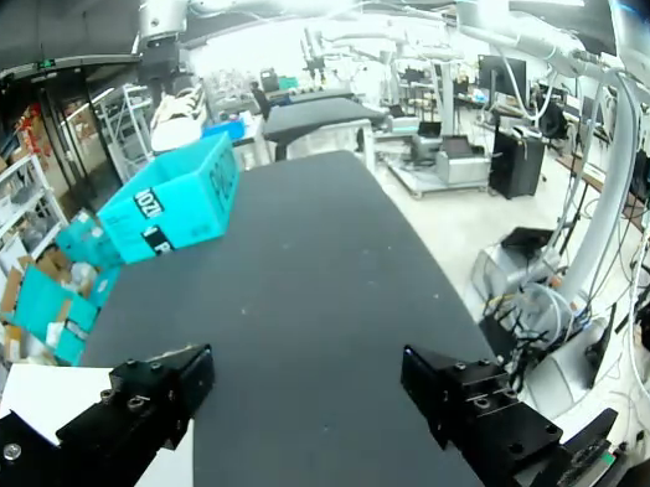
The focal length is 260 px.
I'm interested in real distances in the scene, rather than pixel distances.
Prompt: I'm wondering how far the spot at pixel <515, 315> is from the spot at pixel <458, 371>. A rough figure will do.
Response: 1.1 meters

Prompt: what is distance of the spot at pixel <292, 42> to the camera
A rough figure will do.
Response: 4.0 meters

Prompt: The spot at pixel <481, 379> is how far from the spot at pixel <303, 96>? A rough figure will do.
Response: 3.4 meters

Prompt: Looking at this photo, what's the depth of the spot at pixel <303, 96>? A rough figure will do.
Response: 2.8 meters

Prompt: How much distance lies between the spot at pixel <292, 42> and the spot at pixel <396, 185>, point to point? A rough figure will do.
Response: 4.1 meters

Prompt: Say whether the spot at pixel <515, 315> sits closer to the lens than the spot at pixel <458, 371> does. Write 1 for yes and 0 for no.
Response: 0

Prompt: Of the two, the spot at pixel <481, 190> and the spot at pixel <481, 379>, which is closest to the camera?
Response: The spot at pixel <481, 379>

